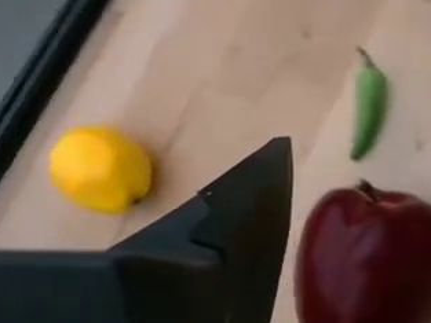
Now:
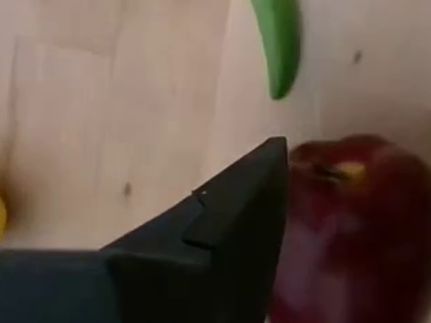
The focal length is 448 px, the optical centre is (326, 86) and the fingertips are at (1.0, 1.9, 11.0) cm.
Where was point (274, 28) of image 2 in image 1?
[366, 108]
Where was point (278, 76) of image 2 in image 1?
[359, 142]
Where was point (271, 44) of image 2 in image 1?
[361, 119]
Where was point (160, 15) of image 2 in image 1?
[294, 87]
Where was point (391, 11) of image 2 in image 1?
out of view
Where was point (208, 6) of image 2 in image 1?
[326, 88]
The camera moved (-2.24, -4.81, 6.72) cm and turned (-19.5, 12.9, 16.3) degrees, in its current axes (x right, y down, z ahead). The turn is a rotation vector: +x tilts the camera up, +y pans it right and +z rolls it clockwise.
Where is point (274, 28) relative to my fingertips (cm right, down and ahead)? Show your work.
Match in image 1: (366, 108)
Lens distortion: small
Corrected for the turn = (366, 108) rotated by (19.5, -12.9, -16.3) degrees = (247, -45)
Shift in y = -45 − 28 = -73 px
Pixels from centre = -45 − 86 = -131 px
Depth = (focal length × move down − pixels from centre × move ahead) ÷ shift = (448 × (-4.81) − (-131) × 6.72) ÷ (-73) = (-2154.88 − (-880.32)) ÷ (-73) = -1274.56 ÷ (-73) = 17.5 cm
Right of the camera = (x − centre x) × depth ÷ focal length = (274 − 326) × 17.5 ÷ 448 = -2.0 cm
Down from the camera = (y − centre y) × depth ÷ focal length = (28 − 86) × 17.5 ÷ 448 = -2.3 cm
From the fingertips = (right, down, depth) − fingertips = (-2.0, -2.3, 17.5) − (1.0, 1.9, 11.0) = (-3.0, -4.2, 6.5) cm
Would the fingertips close on that exact spot? no
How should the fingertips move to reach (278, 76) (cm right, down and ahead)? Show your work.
Match in image 1: (359, 142)
Lens distortion: small
Corrected for the turn = (359, 142) rotated by (19.5, -12.9, -16.3) degrees = (250, -8)
Shift in y = -8 − 76 = -84 px
Pixels from centre = -8 − 86 = -94 px
Depth = (focal length × move down − pixels from centre × move ahead) ÷ shift = (448 × (-4.81) − (-94) × 6.72) ÷ (-84) = (-2154.88 − (-631.68)) ÷ (-84) = -1523.2 ÷ (-84) = 18.1 cm
Right of the camera = (x − centre x) × depth ÷ focal length = (278 − 326) × 18.1 ÷ 448 = -1.9 cm
Down from the camera = (y − centre y) × depth ÷ focal length = (76 − 86) × 18.1 ÷ 448 = -0.4 cm
From the fingertips = (right, down, depth) − fingertips = (-1.9, -0.4, 18.1) − (1.0, 1.9, 11.0) = (-2.9, -2.3, 7.1) cm
Would the fingertips close on that exact spot? no
